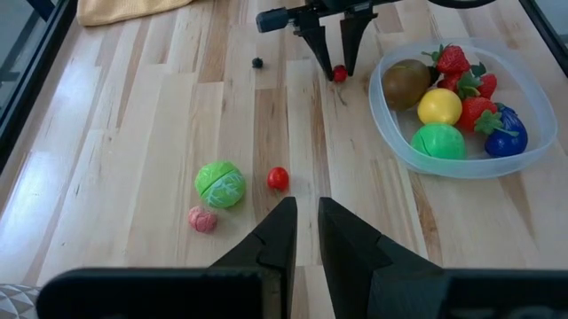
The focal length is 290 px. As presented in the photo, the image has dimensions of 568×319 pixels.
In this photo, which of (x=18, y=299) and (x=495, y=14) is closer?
(x=18, y=299)

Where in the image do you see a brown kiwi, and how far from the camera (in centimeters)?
(406, 81), 31.4 centimeters

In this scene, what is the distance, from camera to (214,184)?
10.97 inches

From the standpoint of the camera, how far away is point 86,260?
11.45 inches

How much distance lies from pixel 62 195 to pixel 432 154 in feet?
1.334

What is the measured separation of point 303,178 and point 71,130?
30.8cm

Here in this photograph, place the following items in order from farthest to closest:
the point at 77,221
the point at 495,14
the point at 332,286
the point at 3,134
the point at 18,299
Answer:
the point at 495,14, the point at 3,134, the point at 77,221, the point at 18,299, the point at 332,286

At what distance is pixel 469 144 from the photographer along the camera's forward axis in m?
0.314

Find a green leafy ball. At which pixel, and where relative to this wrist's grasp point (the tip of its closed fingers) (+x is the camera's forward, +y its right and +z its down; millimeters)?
(218, 184), offset (169, -76, 3)

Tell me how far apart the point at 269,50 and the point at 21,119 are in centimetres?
34.6

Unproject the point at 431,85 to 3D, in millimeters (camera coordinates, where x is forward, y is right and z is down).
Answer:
(329, 168, -89)

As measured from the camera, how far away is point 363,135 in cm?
33.6

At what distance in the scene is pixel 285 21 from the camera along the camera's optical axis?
1.016 feet

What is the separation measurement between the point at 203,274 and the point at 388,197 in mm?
290

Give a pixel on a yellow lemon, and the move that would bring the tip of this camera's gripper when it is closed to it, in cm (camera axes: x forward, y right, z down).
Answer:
(440, 105), offset (19.9, 15.7, -8.0)

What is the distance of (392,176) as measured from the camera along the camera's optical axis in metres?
0.309

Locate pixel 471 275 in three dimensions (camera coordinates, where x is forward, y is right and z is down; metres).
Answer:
(0.036, 0.023, 0.014)

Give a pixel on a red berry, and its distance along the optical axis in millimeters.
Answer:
(277,178), 301 millimeters

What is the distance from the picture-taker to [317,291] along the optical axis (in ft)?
0.863

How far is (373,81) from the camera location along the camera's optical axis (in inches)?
13.29

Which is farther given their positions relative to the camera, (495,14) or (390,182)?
(495,14)
